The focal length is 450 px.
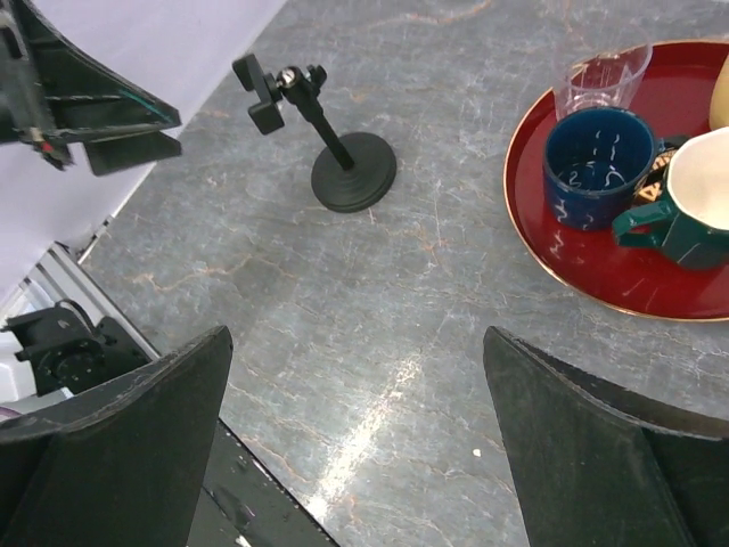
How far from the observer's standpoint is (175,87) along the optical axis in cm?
74.0

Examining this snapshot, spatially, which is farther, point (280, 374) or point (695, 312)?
point (280, 374)

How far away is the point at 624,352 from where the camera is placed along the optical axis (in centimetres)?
39.8

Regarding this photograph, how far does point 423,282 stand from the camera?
1.600 feet

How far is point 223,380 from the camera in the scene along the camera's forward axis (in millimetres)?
143

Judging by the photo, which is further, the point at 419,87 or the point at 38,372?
the point at 419,87

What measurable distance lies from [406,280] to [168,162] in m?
0.46

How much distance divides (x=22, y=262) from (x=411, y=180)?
2.099 ft

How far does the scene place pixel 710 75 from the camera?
0.45m

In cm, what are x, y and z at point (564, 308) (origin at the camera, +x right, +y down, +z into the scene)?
(19.5, 3.3, 42.9)

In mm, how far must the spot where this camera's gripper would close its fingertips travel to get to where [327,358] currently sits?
355

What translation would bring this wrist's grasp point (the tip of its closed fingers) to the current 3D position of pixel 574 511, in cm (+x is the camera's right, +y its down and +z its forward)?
(4.4, 2.6, -6.2)

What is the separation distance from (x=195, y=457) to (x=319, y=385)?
0.38 meters

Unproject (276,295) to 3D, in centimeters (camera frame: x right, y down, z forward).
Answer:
(-10.6, 2.6, 54.7)

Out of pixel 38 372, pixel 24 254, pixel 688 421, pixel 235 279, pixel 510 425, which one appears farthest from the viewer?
pixel 24 254

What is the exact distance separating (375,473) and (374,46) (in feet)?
1.85

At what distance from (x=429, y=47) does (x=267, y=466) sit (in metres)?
0.56

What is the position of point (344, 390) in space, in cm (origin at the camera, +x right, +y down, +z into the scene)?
(-1.9, 12.3, 47.5)

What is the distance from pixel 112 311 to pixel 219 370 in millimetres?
583

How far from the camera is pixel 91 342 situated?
0.48 metres

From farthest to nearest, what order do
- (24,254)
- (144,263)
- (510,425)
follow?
(24,254)
(144,263)
(510,425)

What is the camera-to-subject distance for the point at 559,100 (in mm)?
449

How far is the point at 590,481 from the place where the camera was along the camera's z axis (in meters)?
0.08

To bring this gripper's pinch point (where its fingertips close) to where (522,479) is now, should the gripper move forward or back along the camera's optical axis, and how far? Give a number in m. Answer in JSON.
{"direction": "back", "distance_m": 0.034}

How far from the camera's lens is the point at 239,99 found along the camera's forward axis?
700mm

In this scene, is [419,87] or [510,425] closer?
[510,425]

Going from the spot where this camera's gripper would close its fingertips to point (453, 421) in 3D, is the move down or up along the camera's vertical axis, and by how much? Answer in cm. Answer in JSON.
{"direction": "down", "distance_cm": 12.0}
